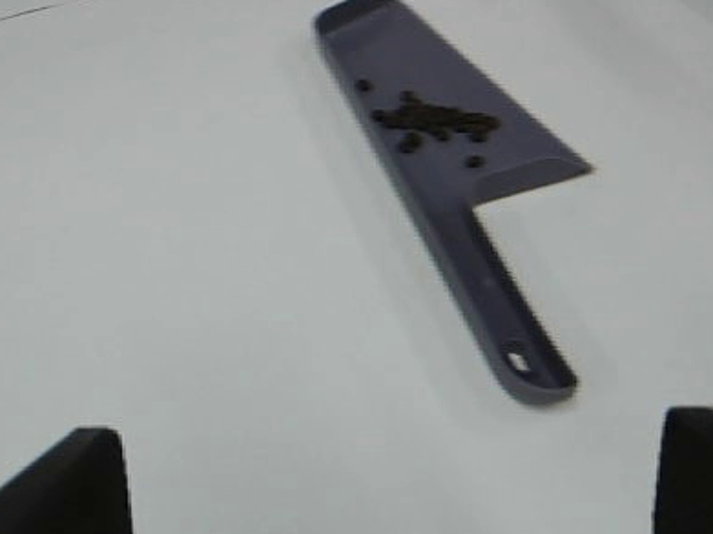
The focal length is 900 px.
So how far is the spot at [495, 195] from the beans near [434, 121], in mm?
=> 64 mm
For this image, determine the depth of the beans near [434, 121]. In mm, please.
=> 515 mm
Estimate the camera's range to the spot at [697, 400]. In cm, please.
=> 39.9 cm
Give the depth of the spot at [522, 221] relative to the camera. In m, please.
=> 0.473 m
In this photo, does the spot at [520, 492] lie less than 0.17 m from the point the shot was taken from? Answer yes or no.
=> no
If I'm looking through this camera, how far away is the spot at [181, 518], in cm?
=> 38.1 cm
